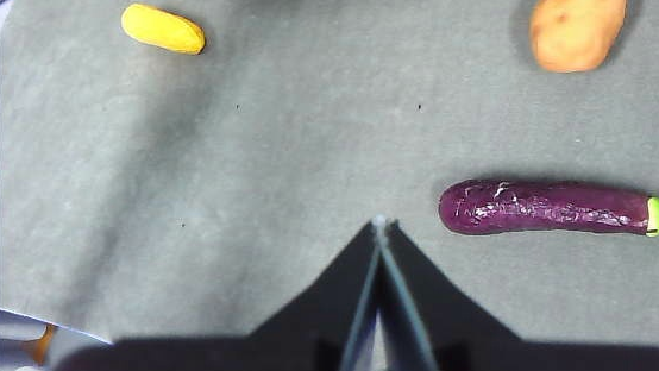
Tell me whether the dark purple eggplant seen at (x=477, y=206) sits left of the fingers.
nope
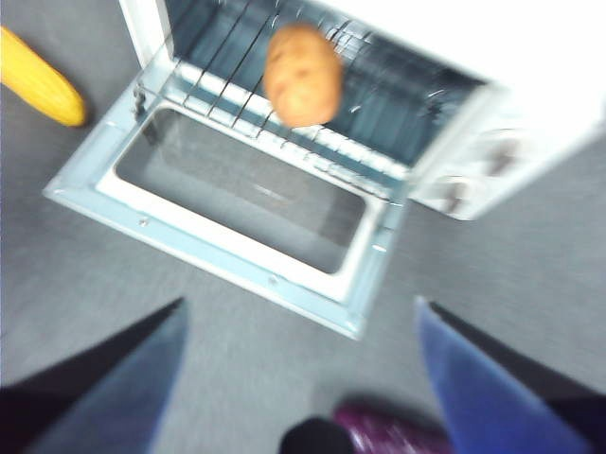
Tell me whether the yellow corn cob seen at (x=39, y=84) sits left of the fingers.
yep
